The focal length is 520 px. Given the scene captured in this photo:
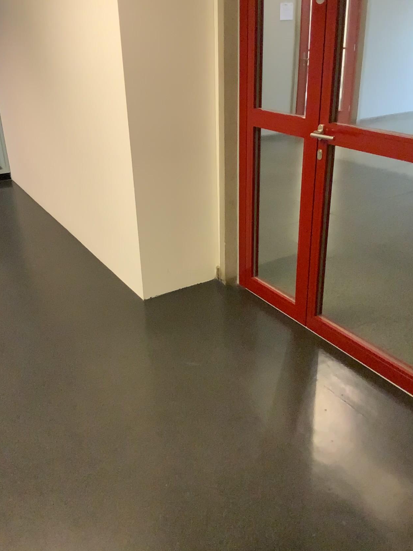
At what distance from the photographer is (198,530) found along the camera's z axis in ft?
5.71

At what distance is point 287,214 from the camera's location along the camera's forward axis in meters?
3.60

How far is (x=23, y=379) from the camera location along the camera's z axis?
8.18 ft

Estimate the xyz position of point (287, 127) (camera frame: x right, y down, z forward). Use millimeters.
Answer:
(406, -739, 2587)

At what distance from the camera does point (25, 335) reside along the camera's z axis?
9.35ft

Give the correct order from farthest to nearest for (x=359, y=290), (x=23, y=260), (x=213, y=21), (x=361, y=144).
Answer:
1. (x=23, y=260)
2. (x=359, y=290)
3. (x=213, y=21)
4. (x=361, y=144)

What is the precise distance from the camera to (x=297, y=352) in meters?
2.65

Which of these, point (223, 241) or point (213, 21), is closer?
point (213, 21)

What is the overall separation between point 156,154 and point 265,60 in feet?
4.00

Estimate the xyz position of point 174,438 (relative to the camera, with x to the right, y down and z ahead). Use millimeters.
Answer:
(-129, 651, 2117)

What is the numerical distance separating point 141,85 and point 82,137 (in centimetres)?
87

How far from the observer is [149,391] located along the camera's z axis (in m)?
2.39

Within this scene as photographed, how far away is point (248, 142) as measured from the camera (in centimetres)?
282

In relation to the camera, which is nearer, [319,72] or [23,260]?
[319,72]

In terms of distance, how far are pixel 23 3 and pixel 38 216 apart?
1717mm

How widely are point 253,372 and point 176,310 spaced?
0.72m

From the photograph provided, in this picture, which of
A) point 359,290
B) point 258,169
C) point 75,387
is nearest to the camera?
point 75,387

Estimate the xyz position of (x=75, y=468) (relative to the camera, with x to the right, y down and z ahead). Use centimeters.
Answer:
(-49, 72, 199)

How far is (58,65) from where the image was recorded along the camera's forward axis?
3.45 metres

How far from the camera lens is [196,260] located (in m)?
3.29

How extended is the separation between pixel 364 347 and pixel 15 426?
1.60 meters

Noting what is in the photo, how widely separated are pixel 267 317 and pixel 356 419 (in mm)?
893

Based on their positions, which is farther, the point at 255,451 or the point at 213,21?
the point at 213,21
